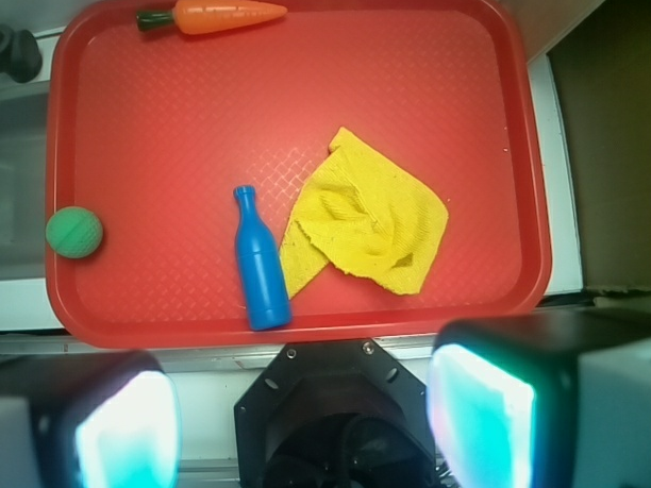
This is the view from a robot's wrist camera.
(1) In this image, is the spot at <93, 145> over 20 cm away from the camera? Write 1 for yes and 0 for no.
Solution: 1
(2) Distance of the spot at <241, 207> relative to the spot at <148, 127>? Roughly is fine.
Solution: 11 cm.
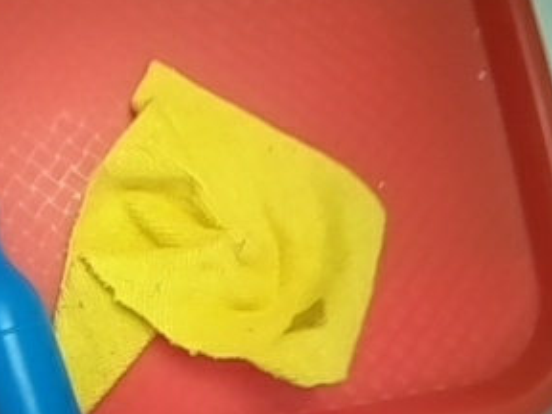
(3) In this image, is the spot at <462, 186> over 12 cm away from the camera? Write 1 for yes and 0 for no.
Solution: 1
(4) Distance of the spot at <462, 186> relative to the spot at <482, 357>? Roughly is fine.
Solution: 7 cm.
